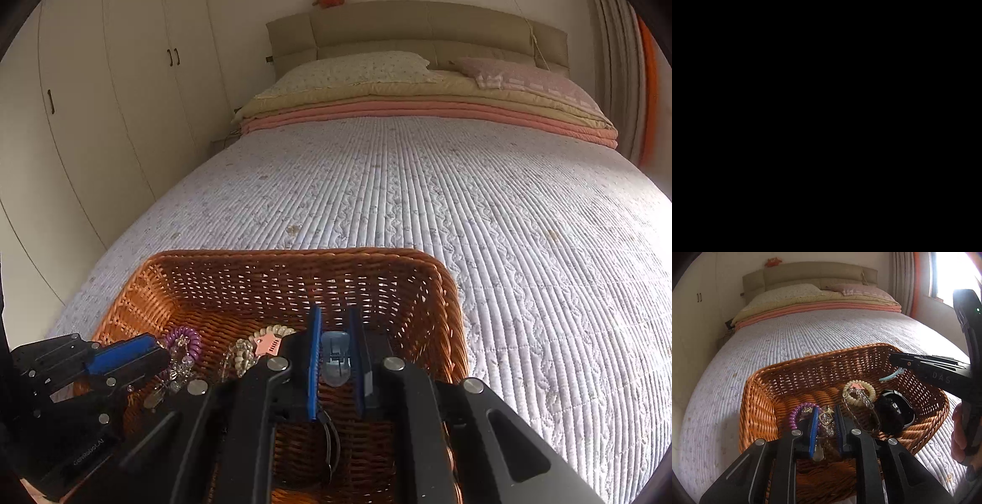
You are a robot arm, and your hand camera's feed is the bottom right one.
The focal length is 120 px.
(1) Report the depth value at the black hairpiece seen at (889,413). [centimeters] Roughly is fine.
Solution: 13 centimeters.
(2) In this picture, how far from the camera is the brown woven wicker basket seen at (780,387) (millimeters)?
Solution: 190 millimeters.
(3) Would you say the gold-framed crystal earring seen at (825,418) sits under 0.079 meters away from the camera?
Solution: Nope.
